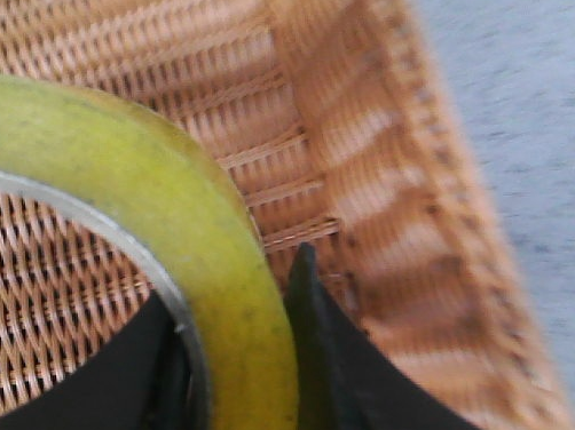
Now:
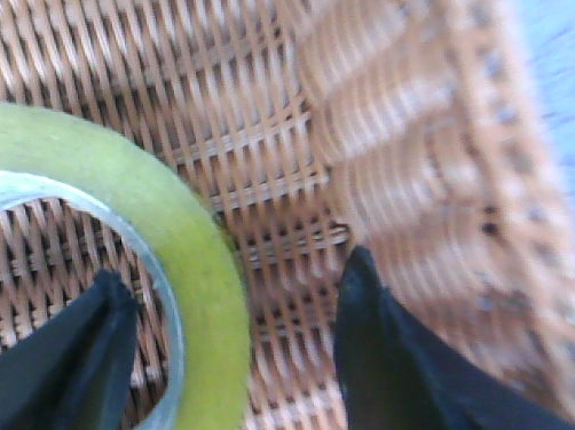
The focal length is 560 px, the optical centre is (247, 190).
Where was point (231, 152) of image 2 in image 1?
[245, 165]
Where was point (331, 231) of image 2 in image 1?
[325, 224]
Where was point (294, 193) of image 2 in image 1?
[295, 196]
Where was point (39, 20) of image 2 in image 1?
[97, 72]
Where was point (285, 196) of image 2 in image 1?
[288, 197]
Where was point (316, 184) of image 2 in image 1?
[313, 188]
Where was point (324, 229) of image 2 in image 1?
[319, 222]
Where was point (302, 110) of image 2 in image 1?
[300, 132]
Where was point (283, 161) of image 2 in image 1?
[286, 171]
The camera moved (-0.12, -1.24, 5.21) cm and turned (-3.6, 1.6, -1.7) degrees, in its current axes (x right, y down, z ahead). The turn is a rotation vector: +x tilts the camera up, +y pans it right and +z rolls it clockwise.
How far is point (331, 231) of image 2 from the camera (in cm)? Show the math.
Same point in image 1: (325, 224)
Lens distortion: small
Without the rotation = (325, 224) rotated by (3.6, -1.6, 1.7) degrees = (308, 191)
Parallax in y = 191 − 231 = -40 px
Pixels from centre = 191 − 190 = 1 px
Depth = (focal length × move down − pixels from centre × move ahead) ÷ parallax = (560 × (-1.24) − 1 × 5.21) ÷ (-40) = (-694.4 − 5.21) ÷ (-40) = -699.61 ÷ (-40) = 17.5 cm
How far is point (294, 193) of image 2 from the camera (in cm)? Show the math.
Same point in image 1: (295, 196)
Lens distortion: small
Without the rotation = (295, 196) rotated by (3.6, -1.6, 1.7) degrees = (280, 162)
Parallax in y = 162 − 193 = -31 px
Pixels from centre = 162 − 190 = -28 px
Depth = (focal length × move down − pixels from centre × move ahead) ÷ parallax = (560 × (-1.24) − (-28) × 5.21) ÷ (-31) = (-694.4 − (-145.88)) ÷ (-31) = -548.52 ÷ (-31) = 17.7 cm
